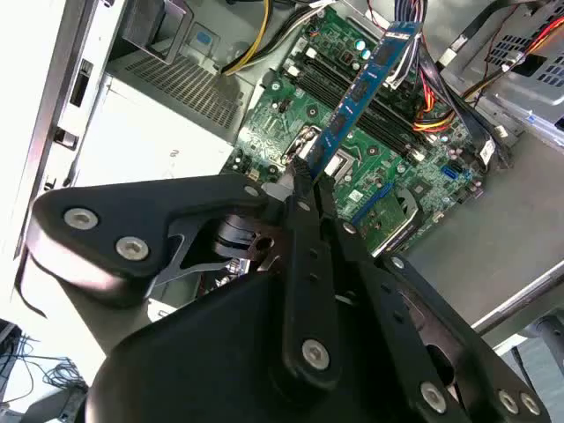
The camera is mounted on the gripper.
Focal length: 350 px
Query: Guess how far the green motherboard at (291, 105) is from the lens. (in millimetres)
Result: Roughly 337 mm from the viewpoint.
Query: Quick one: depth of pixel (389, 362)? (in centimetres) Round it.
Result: Estimated at 7 cm.
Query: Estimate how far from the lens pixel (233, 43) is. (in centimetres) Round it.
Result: 32 cm.
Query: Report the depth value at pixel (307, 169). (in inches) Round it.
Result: Close to 6 in.
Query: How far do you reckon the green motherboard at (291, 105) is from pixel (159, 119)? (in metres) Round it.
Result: That's roughly 0.16 m.
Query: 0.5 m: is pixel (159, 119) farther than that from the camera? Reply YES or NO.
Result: NO
